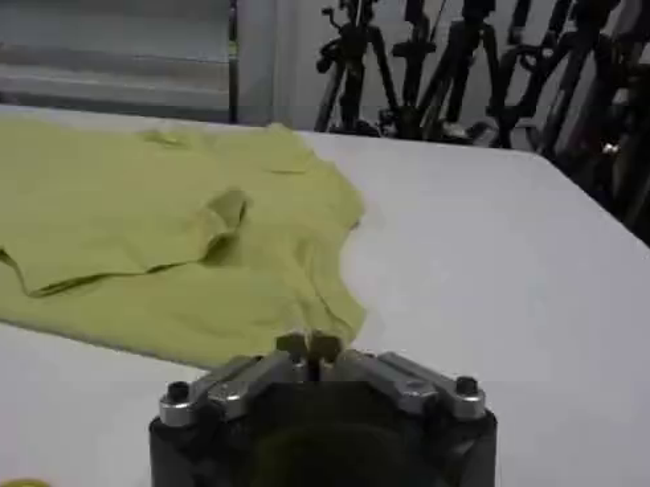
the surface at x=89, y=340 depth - 220 mm.
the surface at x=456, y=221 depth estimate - 380 mm.
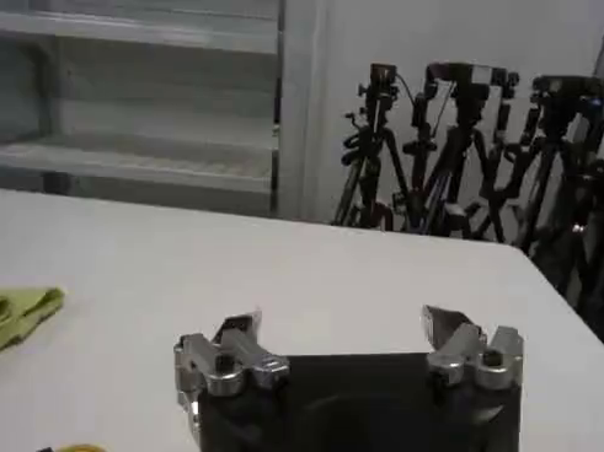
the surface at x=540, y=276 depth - 539 mm.
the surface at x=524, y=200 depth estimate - 1360 mm.
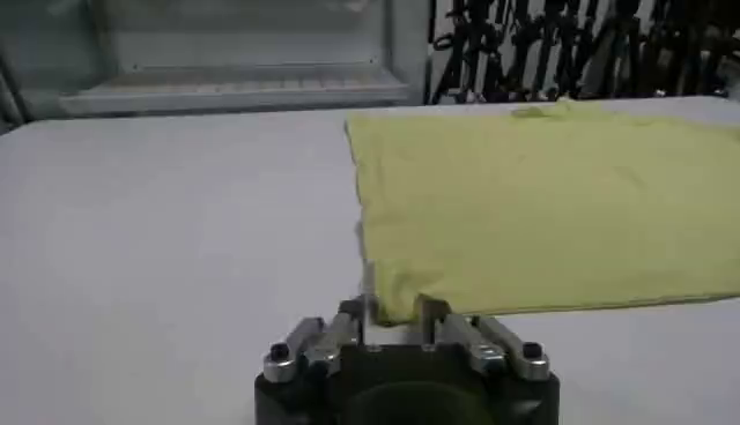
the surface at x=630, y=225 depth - 322 mm.
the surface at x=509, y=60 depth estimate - 1254 mm.
